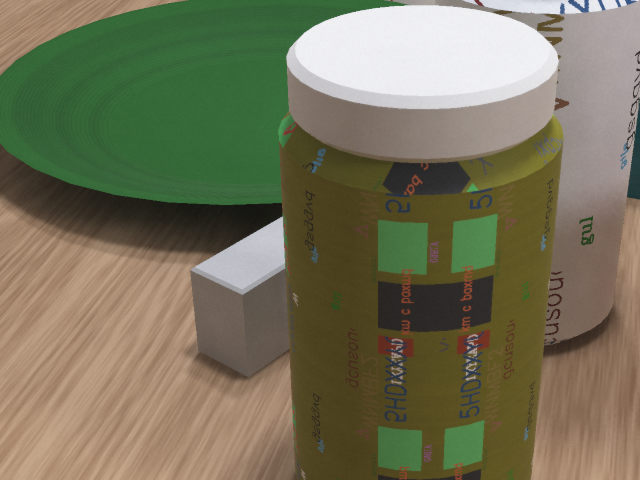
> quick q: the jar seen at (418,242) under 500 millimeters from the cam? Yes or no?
yes
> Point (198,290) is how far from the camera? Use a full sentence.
Point (198,290) is at a depth of 346 millimeters.
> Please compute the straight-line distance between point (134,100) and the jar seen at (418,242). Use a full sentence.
Point (134,100) and the jar seen at (418,242) sit about 329 millimeters from each other.
